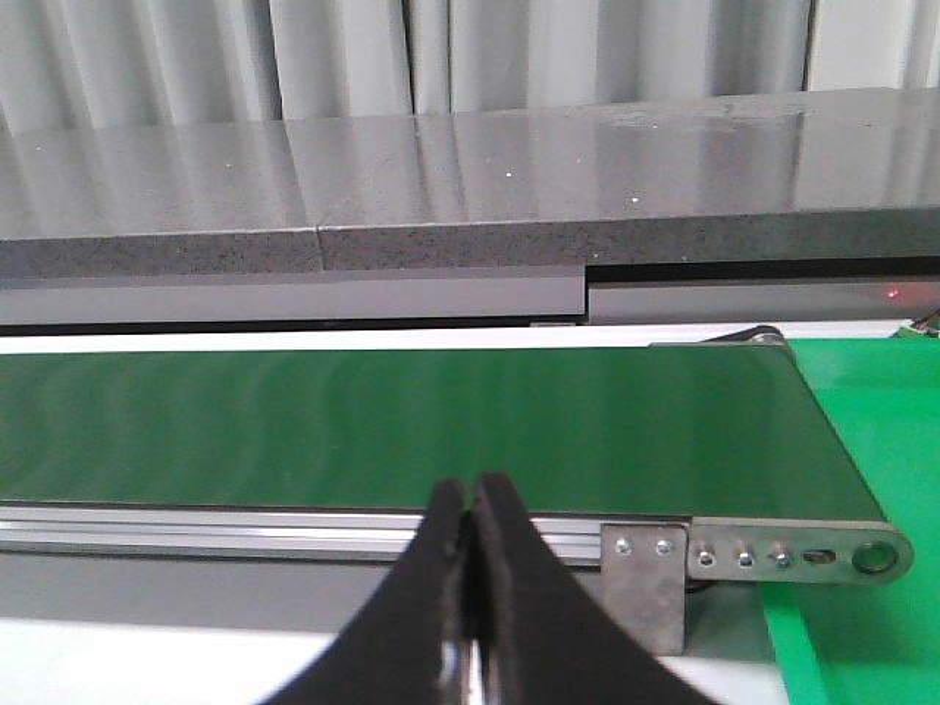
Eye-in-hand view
* **required lateral move for the green conveyor belt at (x=870, y=649):** Right.
* **Wrist camera up/down from the tool axis toward the green conveyor belt at (x=870, y=649):** Down.
* **the green conveyor belt at (x=870, y=649) forward distance from tips along the approach axis:** 0.143 m.
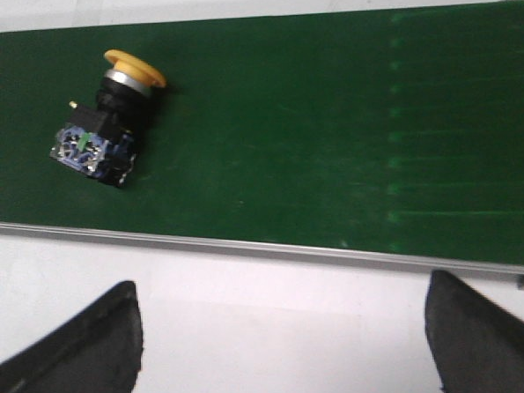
* **required lateral move for the green conveyor belt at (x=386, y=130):** Right.
* **Wrist camera up/down from the tool axis toward the green conveyor belt:** Up.
* **the green conveyor belt forward distance from tips along the approach axis:** 0.144 m.
